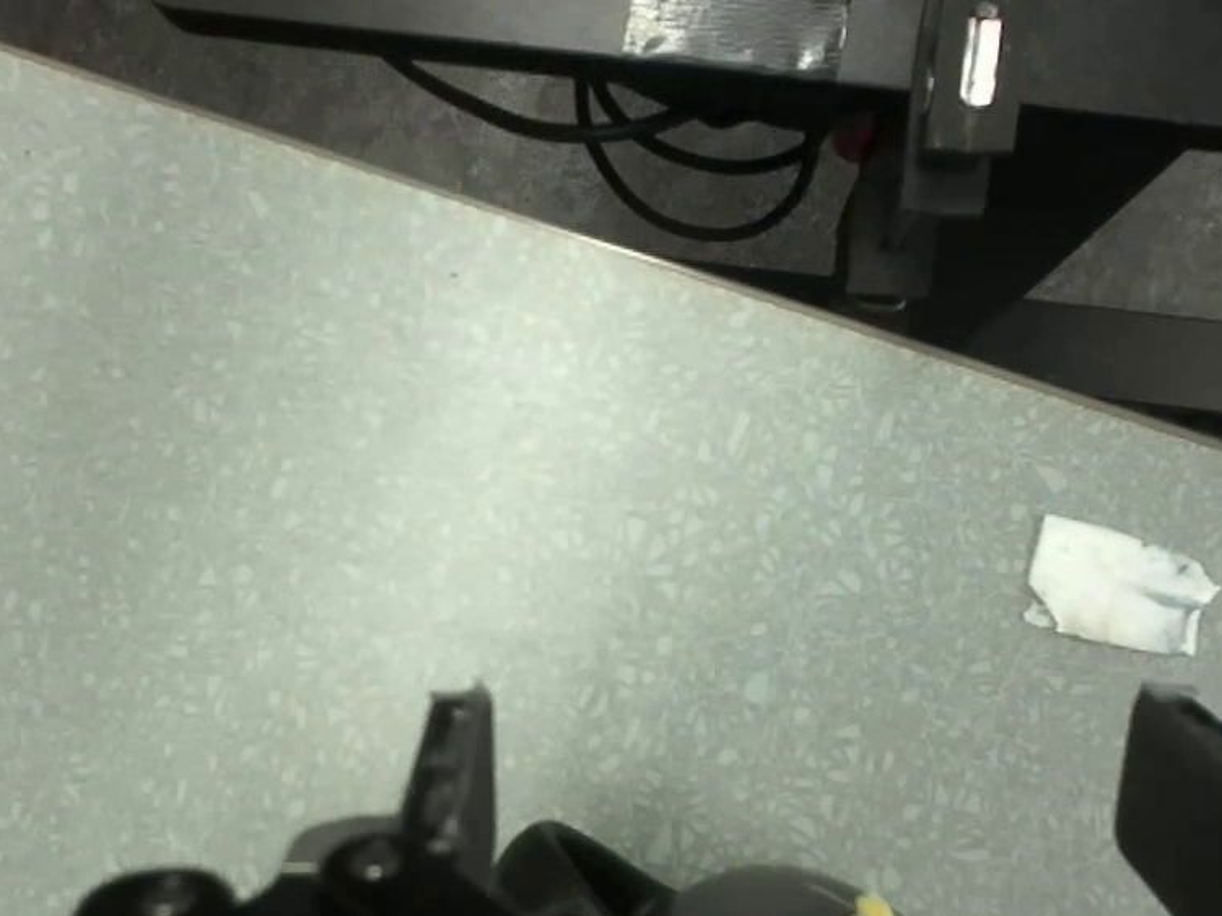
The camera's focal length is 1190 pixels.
What's the grasp width for the white scrap? Report lengths in millimeters. A rough figure will do. Digits only. -> 25
Depth reading at the white scrap? Report lengths in millimeters. A rough figure will do. Digits only. -> 271
